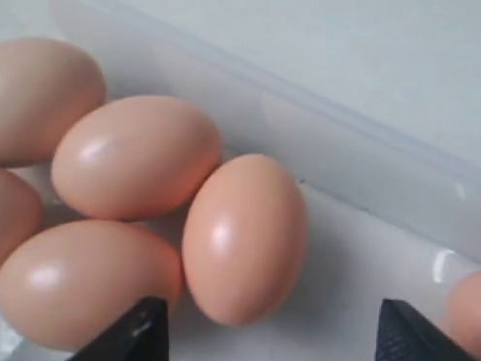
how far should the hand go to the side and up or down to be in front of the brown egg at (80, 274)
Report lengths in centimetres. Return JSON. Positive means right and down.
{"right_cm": -5.8, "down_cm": -0.2}
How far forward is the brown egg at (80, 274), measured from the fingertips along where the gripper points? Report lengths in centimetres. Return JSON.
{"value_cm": 2.7}
